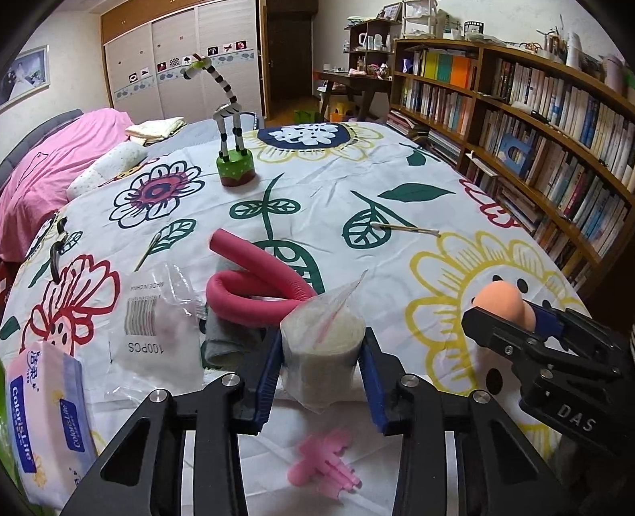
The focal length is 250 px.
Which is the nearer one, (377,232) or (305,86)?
(377,232)

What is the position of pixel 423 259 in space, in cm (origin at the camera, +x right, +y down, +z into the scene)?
(9.1, 0.0, 20.0)

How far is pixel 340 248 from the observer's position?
20.5 cm

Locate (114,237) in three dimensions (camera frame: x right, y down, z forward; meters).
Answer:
(-0.235, -0.027, 0.214)

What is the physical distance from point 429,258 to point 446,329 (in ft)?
0.23

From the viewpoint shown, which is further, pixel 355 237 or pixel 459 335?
pixel 355 237

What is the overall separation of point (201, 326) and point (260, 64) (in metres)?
3.67

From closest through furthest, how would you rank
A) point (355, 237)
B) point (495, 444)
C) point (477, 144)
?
1. point (495, 444)
2. point (355, 237)
3. point (477, 144)

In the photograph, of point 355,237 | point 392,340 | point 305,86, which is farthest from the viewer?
point 305,86

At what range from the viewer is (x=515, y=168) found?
2.302 feet

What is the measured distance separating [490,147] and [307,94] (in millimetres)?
4611

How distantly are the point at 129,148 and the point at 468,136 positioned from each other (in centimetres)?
200.7

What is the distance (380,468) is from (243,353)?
10.4cm

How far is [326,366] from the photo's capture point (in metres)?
0.10

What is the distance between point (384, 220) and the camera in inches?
9.11

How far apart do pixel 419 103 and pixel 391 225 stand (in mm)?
1523

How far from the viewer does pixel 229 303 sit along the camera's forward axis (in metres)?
0.12

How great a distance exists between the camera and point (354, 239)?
0.21 metres

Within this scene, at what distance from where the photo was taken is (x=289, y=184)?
0.894 ft

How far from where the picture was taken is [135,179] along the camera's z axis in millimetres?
306

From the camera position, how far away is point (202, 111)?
9.037ft

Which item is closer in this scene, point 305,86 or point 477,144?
point 477,144

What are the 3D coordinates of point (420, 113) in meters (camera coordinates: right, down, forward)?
(0.636, -0.904, 1.253)
